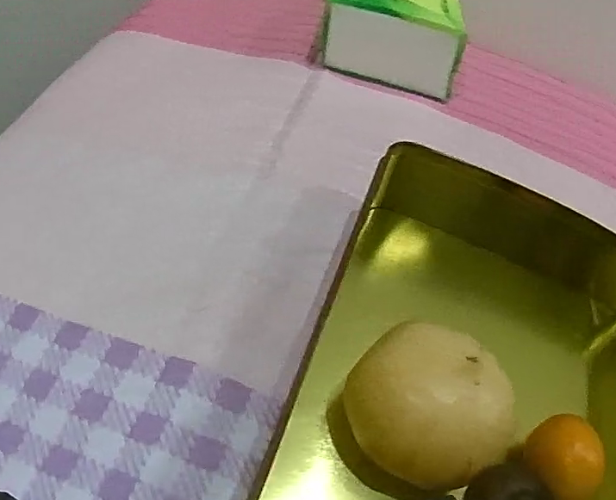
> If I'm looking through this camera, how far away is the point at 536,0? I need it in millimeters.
404 mm, roughly.
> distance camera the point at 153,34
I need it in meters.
0.377 m.
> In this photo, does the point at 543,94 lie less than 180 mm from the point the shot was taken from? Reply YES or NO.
NO
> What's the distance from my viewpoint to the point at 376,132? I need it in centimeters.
The point at 376,132 sits about 33.0 cm away.
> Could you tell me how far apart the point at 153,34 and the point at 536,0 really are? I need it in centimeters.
~32.4 cm
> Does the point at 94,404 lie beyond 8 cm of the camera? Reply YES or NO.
YES
